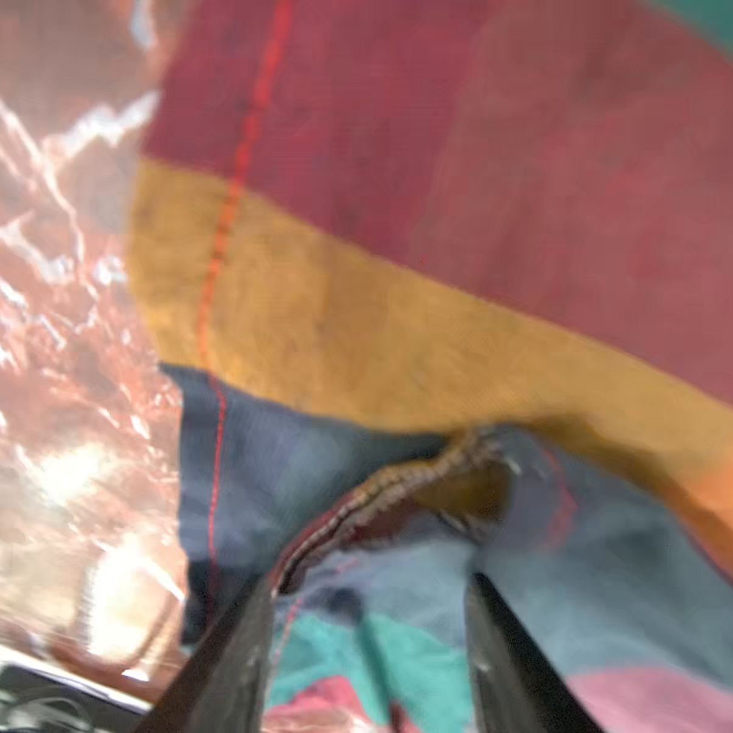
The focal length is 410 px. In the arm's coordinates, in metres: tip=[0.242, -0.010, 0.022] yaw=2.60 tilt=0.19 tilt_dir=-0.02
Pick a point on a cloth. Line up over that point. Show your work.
Cloth: pixel (600, 222)
Spot straight below the gripper: (375, 534)
Offset right in the image ≈ 0.034 m
Offset up in the image ≈ 0.078 m
Image right, in the arm's axes = (cos(yaw), sin(yaw)) = (cos(2.60), sin(2.60)) = (-0.857, 0.516)
Image up, in the arm's axes = (-sin(yaw), cos(yaw)) = (-0.516, -0.857)
Move = offset right · image right + offset up · image up = 0.034 · (-0.857, 0.516) + 0.078 · (-0.516, -0.857) = (-0.069, -0.049) m
Goal = tip + move = (0.242, -0.010) + (-0.069, -0.049) = (0.173, -0.059) m
Distance to move = √((-0.069)² + (-0.049)²) = 0.085 m
Lined up before moving (within 0.02 m)? 0.085 ≥ 0.02, so no
